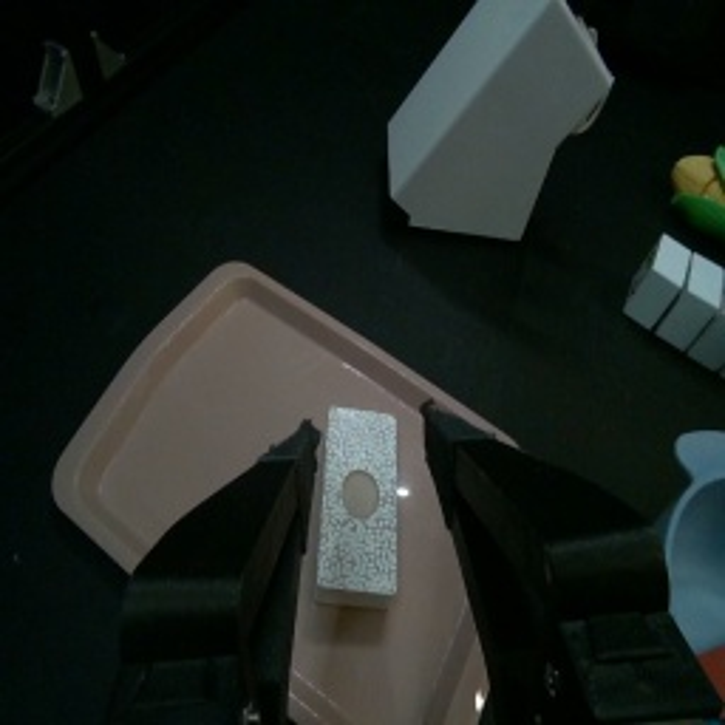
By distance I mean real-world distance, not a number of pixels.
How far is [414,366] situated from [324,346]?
5.7 centimetres

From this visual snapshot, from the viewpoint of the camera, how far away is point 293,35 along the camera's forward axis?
448 mm

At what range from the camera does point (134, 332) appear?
26.8cm

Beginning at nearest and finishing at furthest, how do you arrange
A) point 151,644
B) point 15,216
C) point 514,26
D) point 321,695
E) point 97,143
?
point 151,644 < point 321,695 < point 514,26 < point 15,216 < point 97,143

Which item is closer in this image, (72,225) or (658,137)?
(72,225)

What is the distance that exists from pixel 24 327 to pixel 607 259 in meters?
0.405

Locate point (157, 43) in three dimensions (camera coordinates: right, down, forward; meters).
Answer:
(-0.183, -0.215, 0.390)

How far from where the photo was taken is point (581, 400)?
28.2 cm

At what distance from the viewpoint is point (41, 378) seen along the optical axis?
248 millimetres

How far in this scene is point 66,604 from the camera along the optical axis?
0.199m

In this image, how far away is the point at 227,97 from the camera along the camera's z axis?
0.387m

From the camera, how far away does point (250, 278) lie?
0.285 meters

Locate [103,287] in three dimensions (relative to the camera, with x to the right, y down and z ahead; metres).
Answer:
(-0.166, -0.038, 0.281)

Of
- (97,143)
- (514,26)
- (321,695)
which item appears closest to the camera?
(321,695)

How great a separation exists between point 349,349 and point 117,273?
157mm

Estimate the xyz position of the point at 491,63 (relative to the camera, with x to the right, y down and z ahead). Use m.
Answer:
(0.077, -0.136, 0.265)

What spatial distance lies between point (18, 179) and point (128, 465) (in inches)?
7.90

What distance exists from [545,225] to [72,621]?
0.363 metres

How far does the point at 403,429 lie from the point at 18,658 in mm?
196

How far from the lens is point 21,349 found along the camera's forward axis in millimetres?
255

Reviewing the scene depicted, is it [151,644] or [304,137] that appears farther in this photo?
[304,137]

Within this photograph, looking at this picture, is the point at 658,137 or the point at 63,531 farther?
the point at 658,137

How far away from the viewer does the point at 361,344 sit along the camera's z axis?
270 millimetres
